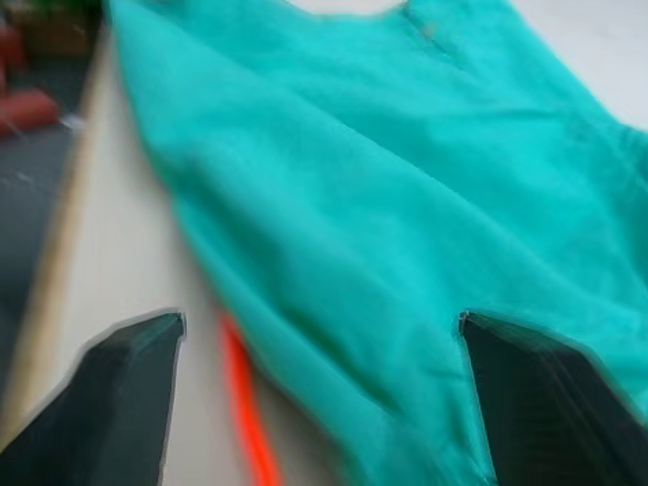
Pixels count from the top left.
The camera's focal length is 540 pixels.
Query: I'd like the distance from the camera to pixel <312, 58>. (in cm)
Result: 30 centimeters.
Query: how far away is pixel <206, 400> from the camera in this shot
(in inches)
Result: 6 inches.
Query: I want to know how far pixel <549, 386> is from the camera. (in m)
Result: 0.07 meters.
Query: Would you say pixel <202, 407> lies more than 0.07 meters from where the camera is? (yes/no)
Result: Yes.
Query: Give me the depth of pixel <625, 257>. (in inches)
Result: 8 inches.
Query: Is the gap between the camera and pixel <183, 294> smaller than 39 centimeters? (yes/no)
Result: Yes.
